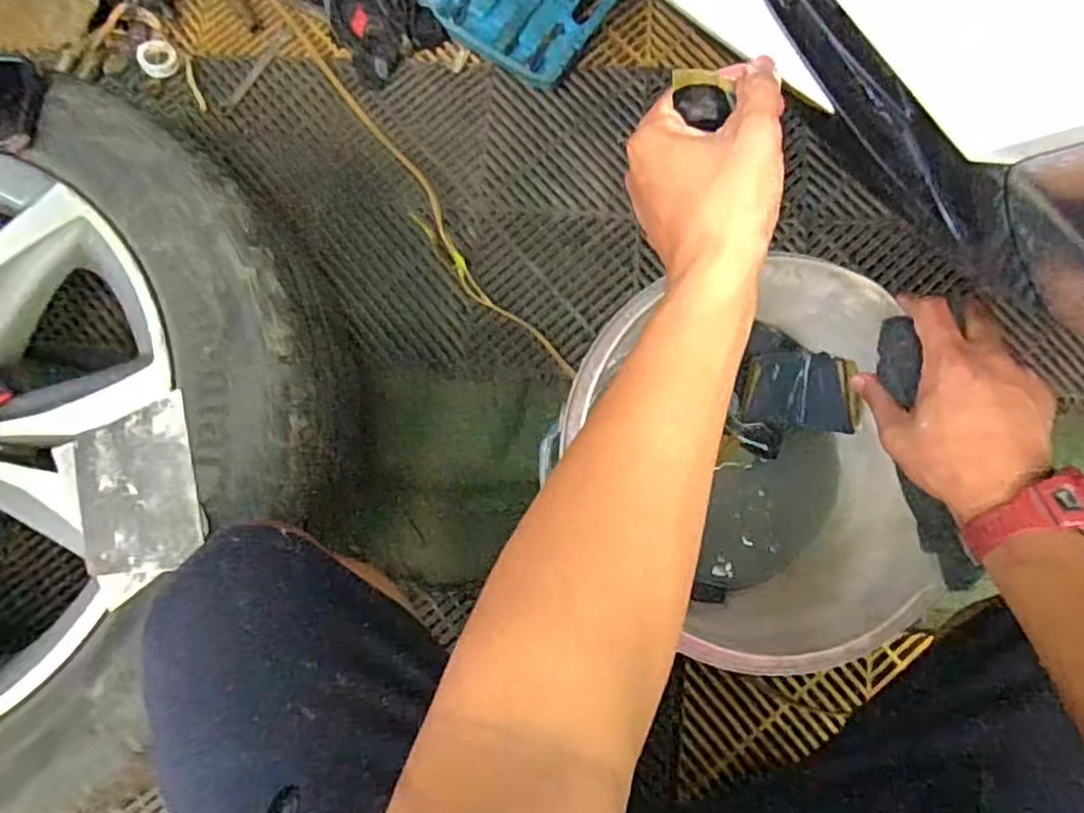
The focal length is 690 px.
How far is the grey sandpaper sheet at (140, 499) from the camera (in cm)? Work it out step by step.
Endpoints: (177, 390), (109, 610)
True span ≈ 18.9 cm
Apparent span = √((177 − 109)² + (610 − 390)²) = 230 px
Depth = focal length × true span ÷ apparent span = 690 × 18.9 ÷ 230 = 56.7 cm
